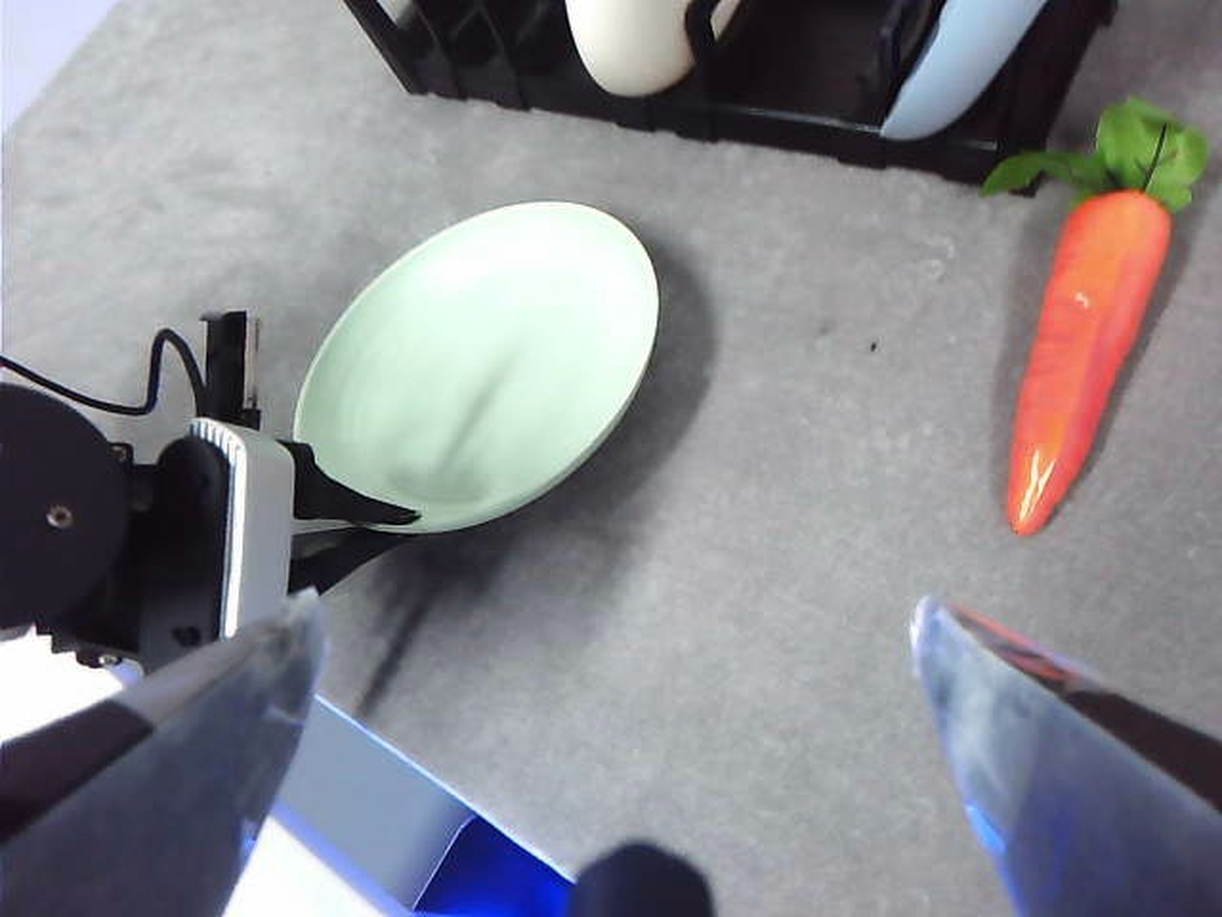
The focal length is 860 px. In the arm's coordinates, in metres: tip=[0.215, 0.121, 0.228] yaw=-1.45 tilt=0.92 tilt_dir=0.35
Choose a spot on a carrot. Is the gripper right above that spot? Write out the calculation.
Carrot: pixel (1079, 344)
Where the gripper would land: (792, 810)
Gap right in the image ≈ 0.125 m
Gap up in the image ≈ 0.153 m
Image right, in the arm's axes = (cos(yaw), sin(yaw)) = (cos(-1.45), sin(-1.45)) = (0.121, -0.993)
Image up, in the arm's axes = (-sin(yaw), cos(yaw)) = (0.993, 0.121)
Move = gap right × image right + gap up × image up = 0.125 × (0.121, -0.993) + 0.153 × (0.993, 0.121) = (0.167, -0.106) m
Goal = tip + move = (0.215, 0.121) + (0.167, -0.106) = (0.382, 0.015) m
Length of the move = √(0.167² + (-0.106)²) = 0.198 m
Lined up (within 0.02 m)? 0.198 ≥ 0.02, so no
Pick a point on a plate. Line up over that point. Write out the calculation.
Plate: pixel (487, 365)
Where the gripper would land: (792, 810)
Gap right in the image ≈ -0.137 m
Gap up in the image ≈ 0.218 m
Image right, in the arm's axes = (cos(yaw), sin(yaw)) = (cos(-1.45), sin(-1.45)) = (0.121, -0.993)
Image up, in the arm's axes = (-sin(yaw), cos(yaw)) = (0.993, 0.121)
Move = gap right × image right + gap up × image up = -0.137 × (0.121, -0.993) + 0.218 × (0.993, 0.121) = (0.200, 0.162) m
Goal = tip + move = (0.215, 0.121) + (0.200, 0.162) = (0.415, 0.283) m
Length of the move = √(0.200² + 0.162²) = 0.257 m
Lined up already (within 0.02 m)? 0.257 ≥ 0.02, so no
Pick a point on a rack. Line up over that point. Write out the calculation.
Rack: pixel (764, 106)
Where the gripper would land: (792, 810)
Gap right in the image ≈ 0.019 m (measured in the arm's xy plane; from this camera angle, the point appears left of the landing spot)
Gap up in the image ≈ 0.326 m
Image right, in the arm's axes = (cos(yaw), sin(yaw)) = (cos(-1.45), sin(-1.45)) = (0.121, -0.993)
Image up, in the arm's axes = (-sin(yaw), cos(yaw)) = (0.993, 0.121)
Move = gap right × image right + gap up × image up = 0.019 × (0.121, -0.993) + 0.326 × (0.993, 0.121) = (0.326, 0.021) m
Goal = tip + move = (0.215, 0.121) + (0.326, 0.021) = (0.541, 0.142) m
Length of the move = √(0.326² + 0.021²) = 0.327 m
Lined up already (within 0.02 m)? 0.327 ≥ 0.02, so no
